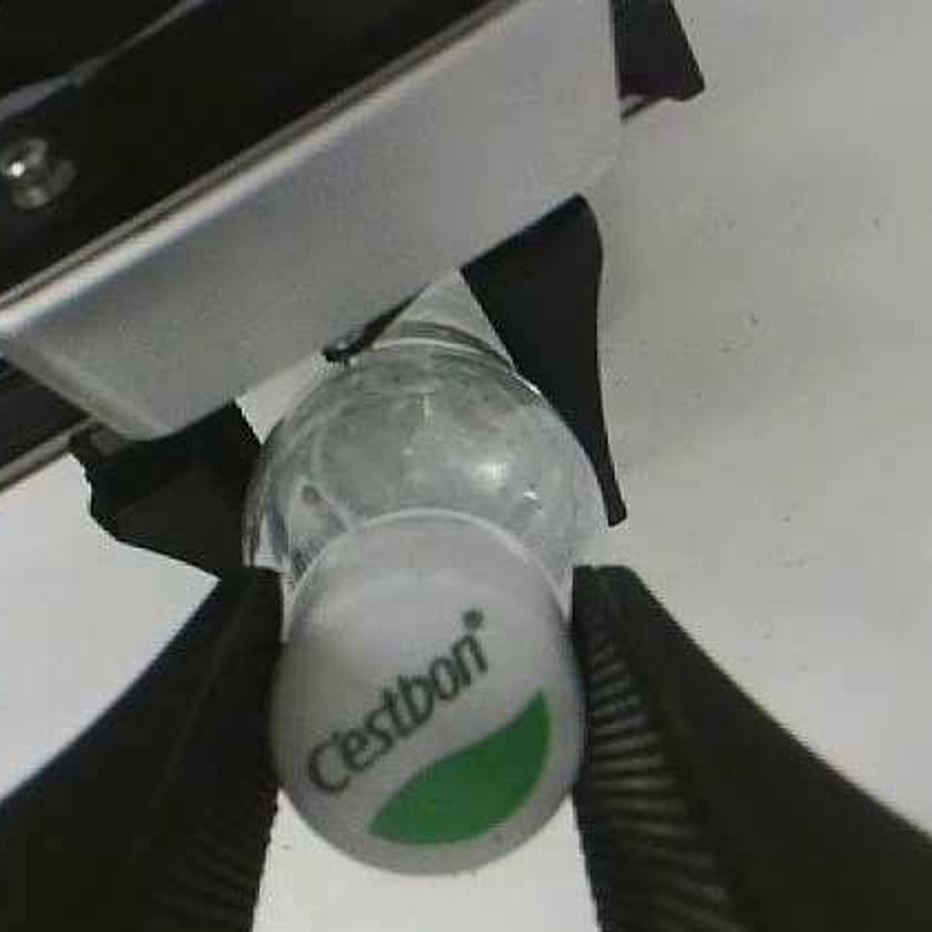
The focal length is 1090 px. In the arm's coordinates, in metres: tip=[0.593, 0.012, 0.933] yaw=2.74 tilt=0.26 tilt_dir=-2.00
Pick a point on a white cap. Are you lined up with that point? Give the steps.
White cap: at (418, 733)
Spot straight below the gripper: (430, 650)
Error right in the image ~ -0.002 m
Error up in the image ~ 0.001 m
Image right, in the arm's axes = (cos(yaw), sin(yaw)) = (cos(2.74), sin(2.74)) = (-0.920, 0.391)
Image up, in the arm's axes = (-sin(yaw), cos(yaw)) = (-0.391, -0.920)
Move = error right * image right + error up * image up = -0.002 * (-0.920, 0.391) + 0.001 * (-0.391, -0.920) = (0.001, -0.002) m
Target = tip + move = (0.593, 0.012) + (0.001, -0.002) = (0.594, 0.010) m
Distance to move = sqrt(0.001**2 + (-0.002)**2) = 0.002 m
Lined up (within 0.02 m)? 0.002 < 0.02, so yes
